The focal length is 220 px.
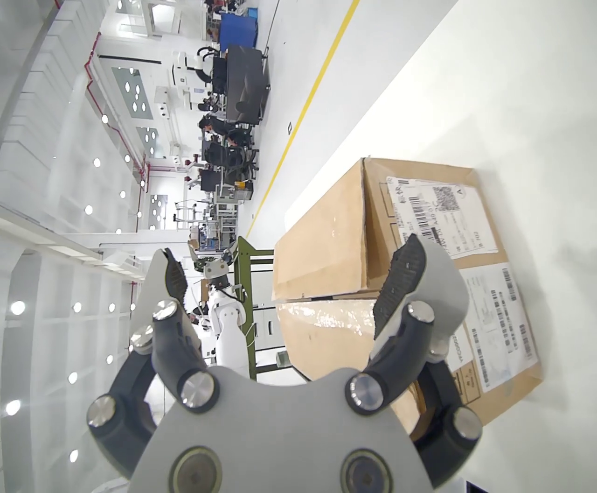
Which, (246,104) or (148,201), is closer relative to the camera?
(246,104)

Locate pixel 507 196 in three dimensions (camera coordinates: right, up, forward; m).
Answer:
(0.231, 0.043, 0.217)

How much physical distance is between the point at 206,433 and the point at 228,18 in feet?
17.32

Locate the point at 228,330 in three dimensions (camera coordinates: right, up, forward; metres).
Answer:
(-0.178, -0.274, 0.648)

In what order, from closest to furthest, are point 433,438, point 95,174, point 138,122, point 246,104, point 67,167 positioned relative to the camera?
point 433,438, point 246,104, point 67,167, point 95,174, point 138,122

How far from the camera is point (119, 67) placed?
4658 mm

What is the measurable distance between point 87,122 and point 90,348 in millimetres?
5132

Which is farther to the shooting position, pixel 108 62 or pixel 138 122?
pixel 138 122

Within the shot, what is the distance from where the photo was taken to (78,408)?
4325 millimetres

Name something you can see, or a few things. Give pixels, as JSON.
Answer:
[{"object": "box", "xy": [327, 243]}]

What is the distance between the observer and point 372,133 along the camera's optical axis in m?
0.41

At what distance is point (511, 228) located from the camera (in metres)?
0.21

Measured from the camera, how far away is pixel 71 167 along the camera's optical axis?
4.18 metres

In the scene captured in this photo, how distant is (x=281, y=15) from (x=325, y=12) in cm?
142.4

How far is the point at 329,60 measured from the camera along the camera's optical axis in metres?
1.57

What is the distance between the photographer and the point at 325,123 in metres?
1.67

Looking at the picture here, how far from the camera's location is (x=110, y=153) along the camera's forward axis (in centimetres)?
525.7

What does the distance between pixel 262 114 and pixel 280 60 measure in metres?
1.15
